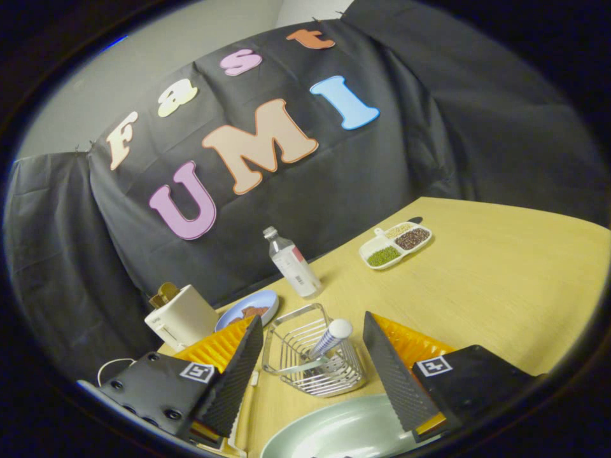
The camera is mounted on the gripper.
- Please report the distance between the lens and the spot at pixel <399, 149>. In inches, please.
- About 25.9 in.
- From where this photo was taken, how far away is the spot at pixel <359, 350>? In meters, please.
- That's 0.232 m.
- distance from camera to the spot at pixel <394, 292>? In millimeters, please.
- Its depth is about 310 mm.
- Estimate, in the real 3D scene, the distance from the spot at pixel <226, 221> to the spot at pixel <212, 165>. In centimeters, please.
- Close to 26.7 cm.
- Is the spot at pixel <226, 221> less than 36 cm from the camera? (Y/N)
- N
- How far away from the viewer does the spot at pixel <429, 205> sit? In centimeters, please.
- I'd say 57.1 cm.
